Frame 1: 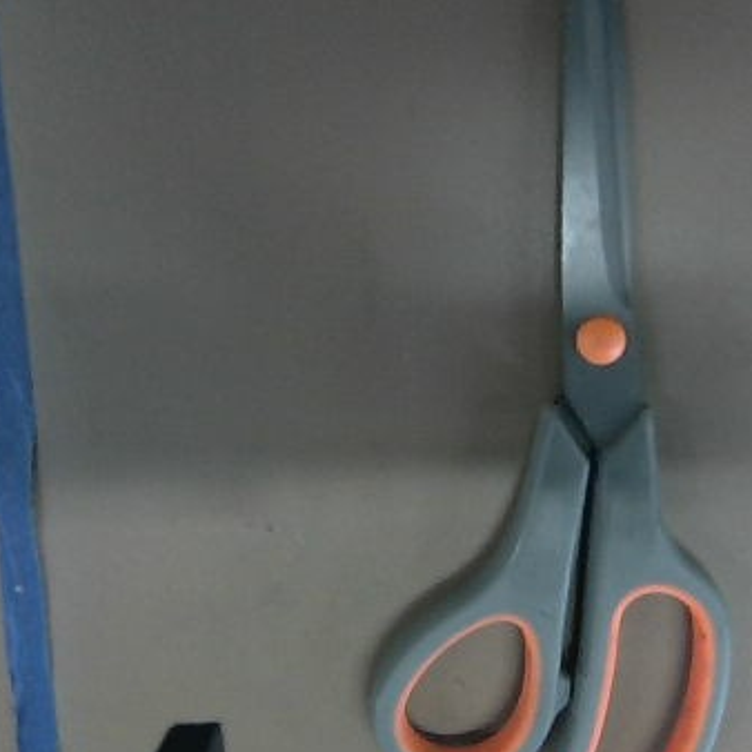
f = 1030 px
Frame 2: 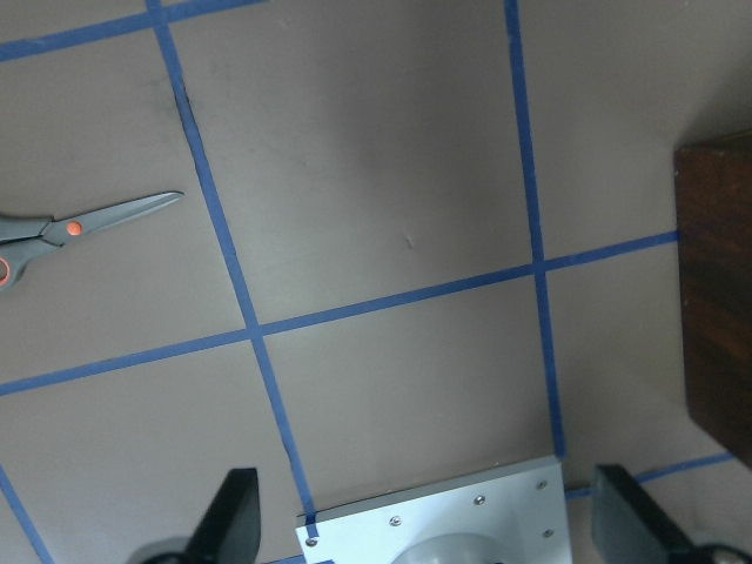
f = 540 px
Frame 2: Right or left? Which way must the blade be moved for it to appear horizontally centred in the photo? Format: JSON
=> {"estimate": "right"}
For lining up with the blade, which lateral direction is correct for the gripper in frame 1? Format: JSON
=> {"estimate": "right"}
